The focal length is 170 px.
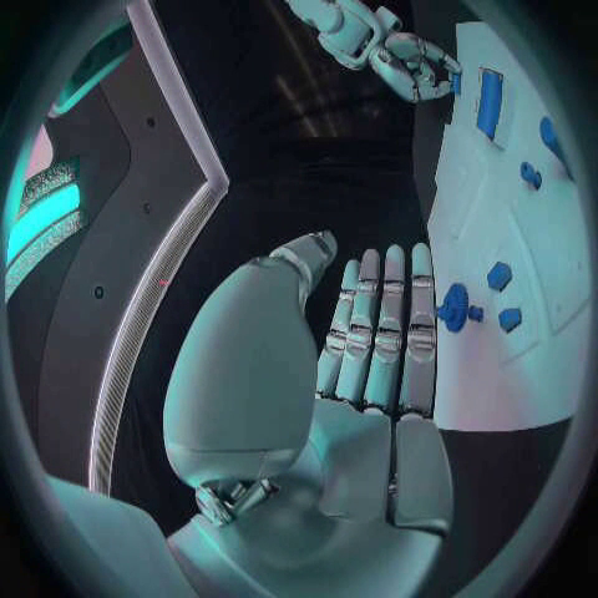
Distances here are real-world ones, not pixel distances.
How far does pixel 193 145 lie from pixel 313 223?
52.22 inches

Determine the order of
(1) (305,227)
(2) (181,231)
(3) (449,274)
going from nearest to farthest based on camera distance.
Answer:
(3) (449,274) → (1) (305,227) → (2) (181,231)

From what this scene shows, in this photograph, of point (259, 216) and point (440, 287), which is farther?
point (259, 216)

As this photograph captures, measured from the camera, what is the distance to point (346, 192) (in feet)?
2.92

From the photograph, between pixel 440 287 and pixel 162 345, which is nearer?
pixel 440 287

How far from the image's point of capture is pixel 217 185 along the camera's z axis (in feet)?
4.42

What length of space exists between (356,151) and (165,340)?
1.70m

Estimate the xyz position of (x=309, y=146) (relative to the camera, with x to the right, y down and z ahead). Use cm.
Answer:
(6.3, -89.3, 104.3)

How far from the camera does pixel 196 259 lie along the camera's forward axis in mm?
1151

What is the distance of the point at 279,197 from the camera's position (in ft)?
3.56

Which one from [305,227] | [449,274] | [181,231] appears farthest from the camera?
[181,231]

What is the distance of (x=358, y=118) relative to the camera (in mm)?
775

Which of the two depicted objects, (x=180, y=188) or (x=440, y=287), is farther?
(x=180, y=188)

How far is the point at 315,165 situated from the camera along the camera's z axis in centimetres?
111.1

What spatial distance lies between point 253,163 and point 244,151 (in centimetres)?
12.9

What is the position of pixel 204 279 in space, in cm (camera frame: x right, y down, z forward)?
(-65.2, -9.5, 101.9)

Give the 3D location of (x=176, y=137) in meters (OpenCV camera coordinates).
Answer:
(-1.102, -1.129, 0.965)

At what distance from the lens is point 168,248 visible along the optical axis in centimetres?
110.1

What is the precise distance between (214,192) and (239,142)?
0.44 meters

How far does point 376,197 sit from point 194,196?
4.809 feet

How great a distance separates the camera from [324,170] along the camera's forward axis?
105.1 centimetres

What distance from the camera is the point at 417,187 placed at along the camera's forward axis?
399 millimetres

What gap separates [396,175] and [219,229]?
4.278 ft
